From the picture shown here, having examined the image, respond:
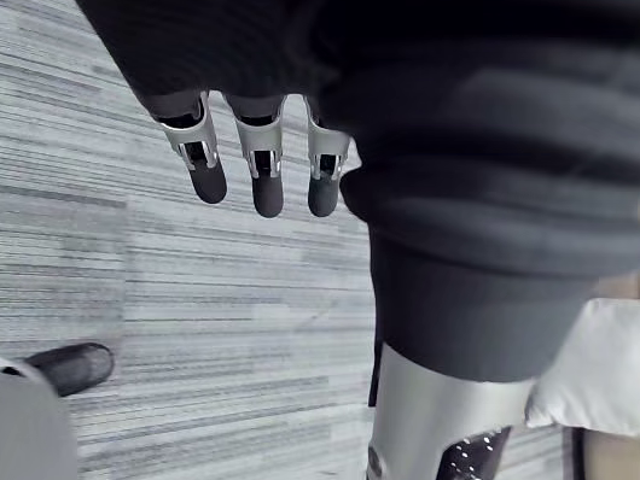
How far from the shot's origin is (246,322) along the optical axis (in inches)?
25.10

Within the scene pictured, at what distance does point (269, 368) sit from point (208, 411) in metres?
0.12

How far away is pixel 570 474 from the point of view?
1058 mm

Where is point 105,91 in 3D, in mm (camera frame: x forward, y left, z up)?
(589, 325, 226)

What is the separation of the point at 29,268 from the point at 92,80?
29.3 cm

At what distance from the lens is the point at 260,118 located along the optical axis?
140 millimetres

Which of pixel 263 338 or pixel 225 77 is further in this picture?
pixel 263 338

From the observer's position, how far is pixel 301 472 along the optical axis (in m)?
0.66

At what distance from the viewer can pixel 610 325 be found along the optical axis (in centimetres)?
98.8

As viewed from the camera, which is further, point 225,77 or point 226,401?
point 226,401

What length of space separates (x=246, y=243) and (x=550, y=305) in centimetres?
61.5

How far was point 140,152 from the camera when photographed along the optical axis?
1.952 feet

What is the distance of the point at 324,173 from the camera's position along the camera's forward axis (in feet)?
0.54

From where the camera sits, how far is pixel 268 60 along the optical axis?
7.4 cm

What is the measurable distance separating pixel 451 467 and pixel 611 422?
130.1cm

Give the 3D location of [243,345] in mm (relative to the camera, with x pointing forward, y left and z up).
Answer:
(632, 133, -184)

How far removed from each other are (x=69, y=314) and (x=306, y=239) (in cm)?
38.7

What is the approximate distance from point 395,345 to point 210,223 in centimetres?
59.0

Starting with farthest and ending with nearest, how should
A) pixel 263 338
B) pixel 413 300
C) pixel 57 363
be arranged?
pixel 263 338
pixel 57 363
pixel 413 300

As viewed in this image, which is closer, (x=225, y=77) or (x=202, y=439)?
(x=225, y=77)

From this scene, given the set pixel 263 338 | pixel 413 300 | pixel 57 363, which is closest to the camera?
pixel 413 300

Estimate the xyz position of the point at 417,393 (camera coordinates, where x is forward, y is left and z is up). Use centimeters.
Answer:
(7.4, -2.0, -3.2)

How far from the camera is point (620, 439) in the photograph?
1.09 meters
